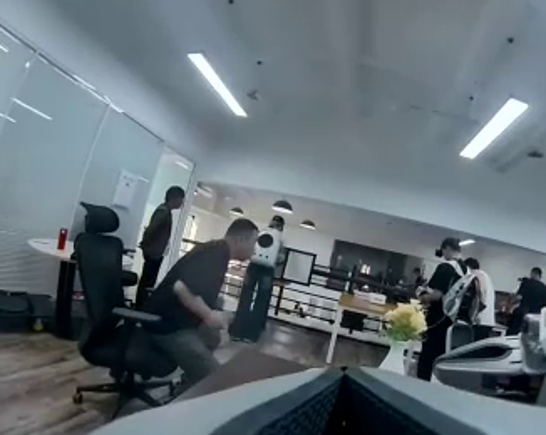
What's the camera depth reading for point 397,204? (Unit: cm) Reply in plain English. It's roughly 370 centimeters from the lens.
Which has the lower depth value, point 513,395 or point 175,47? Reply in plain English. Going with point 513,395.
Would you say point 463,44 lies more than 100 centimeters from where the camera is? (Y/N) Y.
